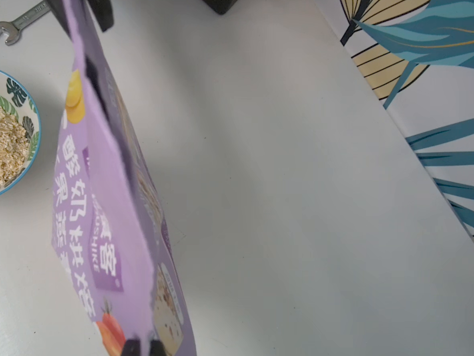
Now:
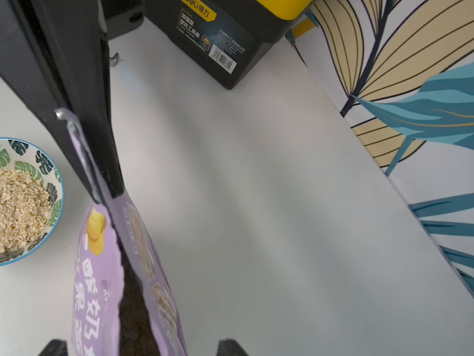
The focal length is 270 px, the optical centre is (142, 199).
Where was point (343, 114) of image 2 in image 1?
[343, 43]
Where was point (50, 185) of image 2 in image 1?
[25, 119]
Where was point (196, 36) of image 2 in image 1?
out of view
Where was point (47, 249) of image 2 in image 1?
[27, 187]
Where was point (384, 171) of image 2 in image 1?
[382, 103]
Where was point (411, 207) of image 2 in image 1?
[408, 140]
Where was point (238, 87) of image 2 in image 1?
[231, 12]
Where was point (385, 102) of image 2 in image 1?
[389, 24]
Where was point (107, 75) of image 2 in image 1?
moved
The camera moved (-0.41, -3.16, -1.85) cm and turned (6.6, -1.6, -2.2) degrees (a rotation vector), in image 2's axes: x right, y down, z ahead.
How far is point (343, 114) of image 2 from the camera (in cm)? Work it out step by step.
In image 1: (343, 43)
Lens distortion: small, but non-square pixels can throw off triangulation
Depth by eye ~ 45.4 cm
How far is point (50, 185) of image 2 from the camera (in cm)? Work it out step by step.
In image 1: (25, 119)
Lens distortion: small, but non-square pixels can throw off triangulation
Depth by eye ~ 29.0 cm
